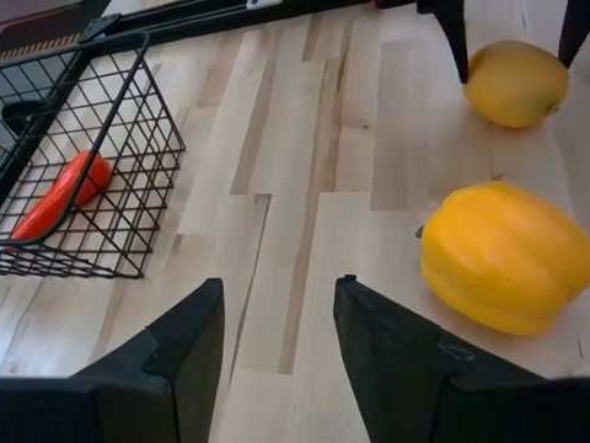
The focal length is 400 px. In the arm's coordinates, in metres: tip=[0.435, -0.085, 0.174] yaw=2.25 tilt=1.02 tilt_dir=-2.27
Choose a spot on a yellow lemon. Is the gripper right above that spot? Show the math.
Yellow lemon: pixel (518, 75)
Going straight down, the gripper lands at: (346, 420)
Gap right in the picture ≈ 0.160 m
Gap up in the picture ≈ 0.210 m
Picture right, in the arm's axes = (cos(yaw), sin(yaw)) = (cos(2.25), sin(2.25)) = (-0.628, 0.778)
Picture up, in the arm's axes = (-sin(yaw), cos(yaw)) = (-0.778, -0.628)
Move = gap right · picture right + gap up · picture up = 0.160 · (-0.628, 0.778) + 0.210 · (-0.778, -0.628) = (-0.264, -0.007) m
New position = tip + move = (0.435, -0.085) + (-0.264, -0.007) = (0.171, -0.092) m
Distance to move = √((-0.264)² + (-0.007)²) = 0.264 m
Lined up (within 0.02 m)? 0.264 ≥ 0.02, so no
